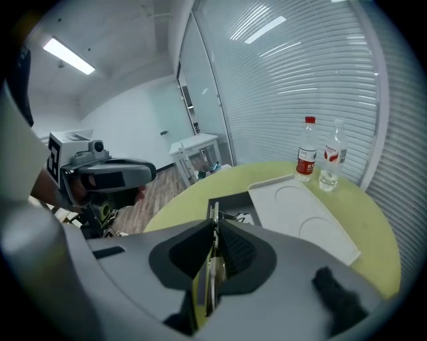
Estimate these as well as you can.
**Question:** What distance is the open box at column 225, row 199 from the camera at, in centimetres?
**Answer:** The depth is 27.7 centimetres.

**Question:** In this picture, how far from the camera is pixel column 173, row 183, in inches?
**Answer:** Roughly 84.4 inches from the viewpoint.

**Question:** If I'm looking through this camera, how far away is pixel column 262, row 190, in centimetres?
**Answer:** Around 24.3 centimetres.

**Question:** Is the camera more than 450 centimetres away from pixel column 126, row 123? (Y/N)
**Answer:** N

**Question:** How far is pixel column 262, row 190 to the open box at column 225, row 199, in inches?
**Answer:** roughly 4.1 inches

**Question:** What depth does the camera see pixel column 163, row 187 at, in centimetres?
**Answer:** It's 207.7 centimetres away.

